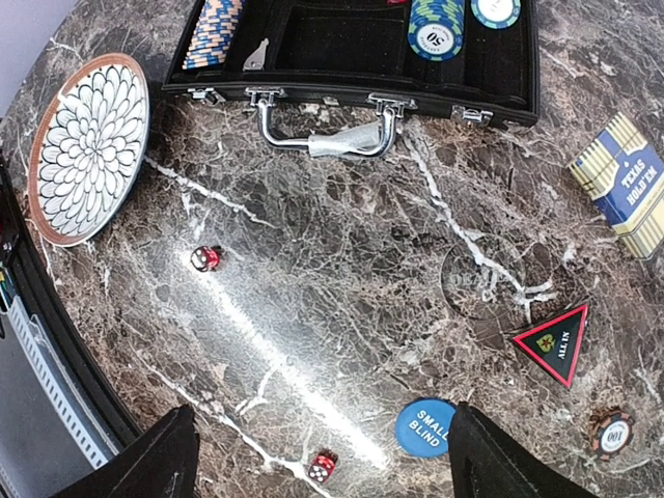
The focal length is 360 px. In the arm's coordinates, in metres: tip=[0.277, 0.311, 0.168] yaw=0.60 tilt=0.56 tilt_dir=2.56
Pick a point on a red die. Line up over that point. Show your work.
Red die: pixel (206, 257)
Going straight down, the gripper lands at: (375, 338)
Error right in the image ≈ -0.127 m
Error up in the image ≈ 0.059 m
Image right, in the arm's axes = (cos(yaw), sin(yaw)) = (cos(0.60), sin(0.60)) = (0.825, 0.565)
Image up, in the arm's axes = (-sin(yaw), cos(yaw)) = (-0.565, 0.825)
Move = error right × image right + error up × image up = -0.127 × (0.825, 0.565) + 0.059 × (-0.565, 0.825) = (-0.138, -0.023) m
Goal = tip + move = (0.277, 0.311) + (-0.138, -0.023) = (0.139, 0.288) m
Distance to move = √((-0.138)² + (-0.023)²) = 0.140 m
Lined up to begin with (within 0.02 m)? 0.140 ≥ 0.02, so no
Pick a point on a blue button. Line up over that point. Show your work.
Blue button: pixel (423, 427)
Going straight down, the gripper lands at: (375, 338)
Error right in the image ≈ 0.037 m
Error up in the image ≈ -0.066 m
Image right, in the arm's axes = (cos(yaw), sin(yaw)) = (cos(0.60), sin(0.60)) = (0.825, 0.565)
Image up, in the arm's axes = (-sin(yaw), cos(yaw)) = (-0.565, 0.825)
Move = error right × image right + error up × image up = 0.037 × (0.825, 0.565) + (-0.066) × (-0.565, 0.825) = (0.068, -0.034) m
Goal = tip + move = (0.277, 0.311) + (0.068, -0.034) = (0.345, 0.277) m
Distance to move = √(0.068² + (-0.034)²) = 0.076 m
Lined up to begin with (within 0.02 m)? 0.076 ≥ 0.02, so no
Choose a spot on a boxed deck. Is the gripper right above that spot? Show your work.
Boxed deck: pixel (624, 181)
Going straight down, the gripper lands at: (375, 338)
Error right in the image ≈ 0.185 m
Error up in the image ≈ 0.106 m
Image right, in the arm's axes = (cos(yaw), sin(yaw)) = (cos(0.60), sin(0.60)) = (0.825, 0.565)
Image up, in the arm's axes = (-sin(yaw), cos(yaw)) = (-0.565, 0.825)
Move = error right × image right + error up × image up = 0.185 × (0.825, 0.565) + 0.106 × (-0.565, 0.825) = (0.093, 0.192) m
Goal = tip + move = (0.277, 0.311) + (0.093, 0.192) = (0.370, 0.503) m
Distance to move = √(0.093² + 0.192²) = 0.213 m
Lined up (within 0.02 m)? 0.213 ≥ 0.02, so no
